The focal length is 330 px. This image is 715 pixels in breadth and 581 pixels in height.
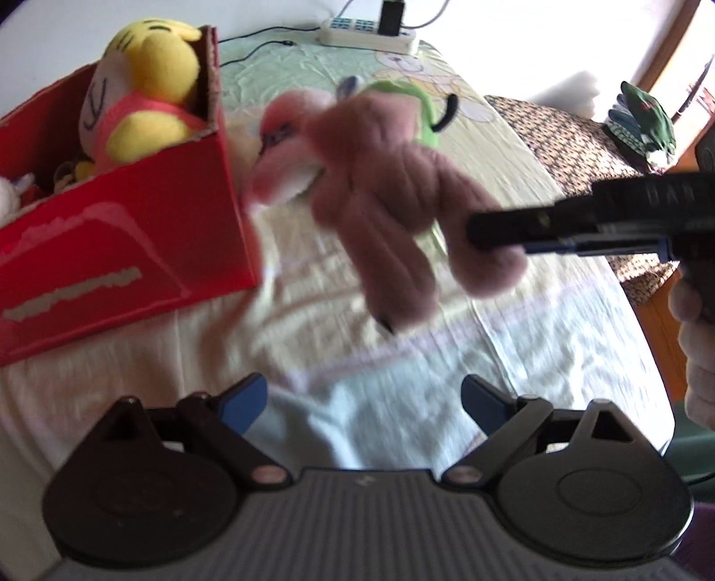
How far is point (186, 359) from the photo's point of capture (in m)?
0.197

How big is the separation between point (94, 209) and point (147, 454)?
0.401 ft

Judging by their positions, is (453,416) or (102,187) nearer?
(102,187)

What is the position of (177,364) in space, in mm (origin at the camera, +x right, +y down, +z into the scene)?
(-128, 45, 194)

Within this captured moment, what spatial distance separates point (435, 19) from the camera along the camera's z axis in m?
0.497

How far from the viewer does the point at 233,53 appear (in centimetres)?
41.0

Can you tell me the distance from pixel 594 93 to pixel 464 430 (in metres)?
1.202

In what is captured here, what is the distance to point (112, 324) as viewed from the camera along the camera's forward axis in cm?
18.9

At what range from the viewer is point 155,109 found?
131 mm

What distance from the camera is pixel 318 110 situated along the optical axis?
0.746 ft

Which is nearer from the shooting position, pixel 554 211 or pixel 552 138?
pixel 554 211

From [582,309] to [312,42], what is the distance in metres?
0.575

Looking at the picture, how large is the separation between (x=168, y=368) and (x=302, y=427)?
3.93 inches

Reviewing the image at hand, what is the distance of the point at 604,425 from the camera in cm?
7.5

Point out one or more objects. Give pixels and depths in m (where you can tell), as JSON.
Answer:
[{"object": "yellow plush", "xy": [143, 93], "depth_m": 0.128}, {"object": "white power strip", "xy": [370, 38], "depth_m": 0.431}, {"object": "red box", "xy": [133, 233], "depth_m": 0.137}, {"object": "bear", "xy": [384, 196]}, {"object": "patterned seat", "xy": [576, 148], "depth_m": 0.661}]

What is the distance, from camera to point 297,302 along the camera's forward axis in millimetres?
229

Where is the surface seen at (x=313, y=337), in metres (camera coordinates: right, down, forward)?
(-0.037, 0.027, 0.220)
